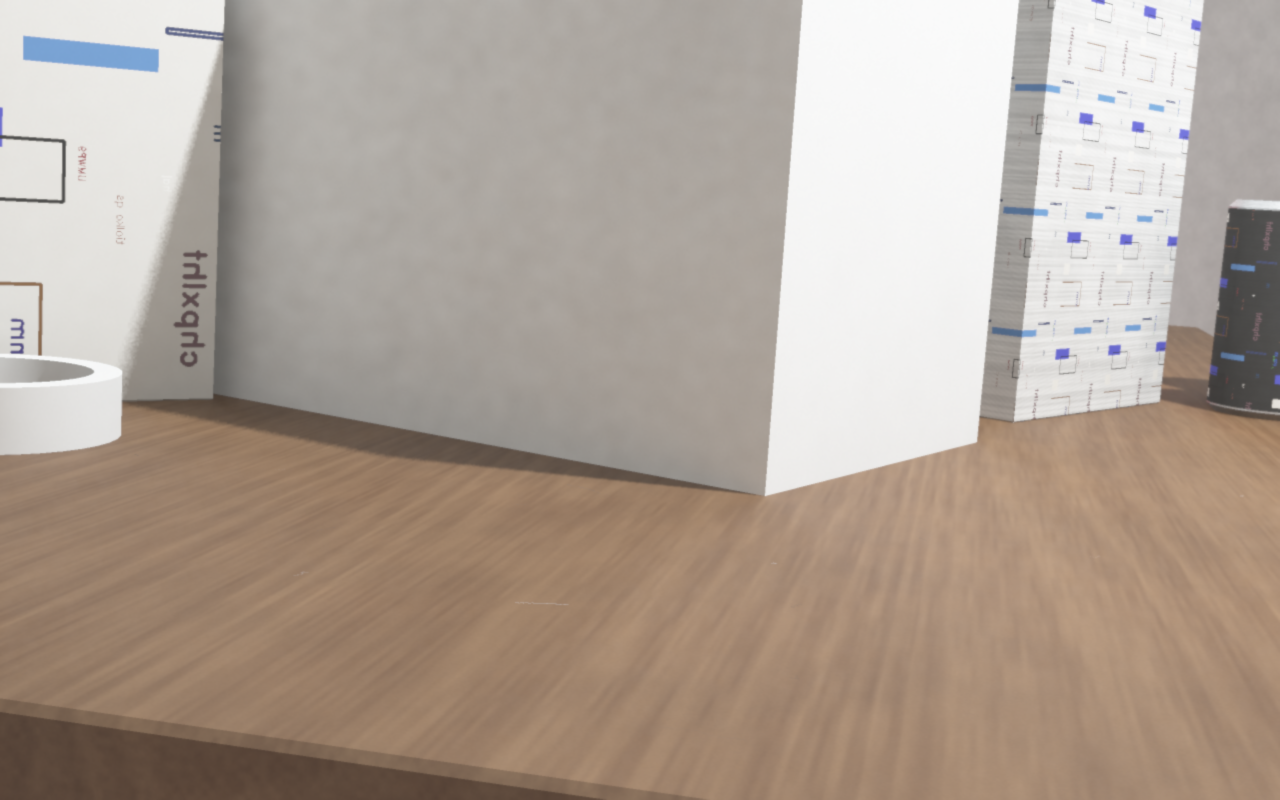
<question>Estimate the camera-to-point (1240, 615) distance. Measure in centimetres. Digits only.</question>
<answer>45.0</answer>
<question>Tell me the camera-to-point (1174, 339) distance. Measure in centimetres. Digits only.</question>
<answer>145.1</answer>
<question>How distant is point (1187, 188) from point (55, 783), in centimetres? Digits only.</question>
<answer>377.3</answer>
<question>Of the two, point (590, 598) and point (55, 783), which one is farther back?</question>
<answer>point (590, 598)</answer>
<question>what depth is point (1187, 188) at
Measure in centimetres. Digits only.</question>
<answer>376.9</answer>
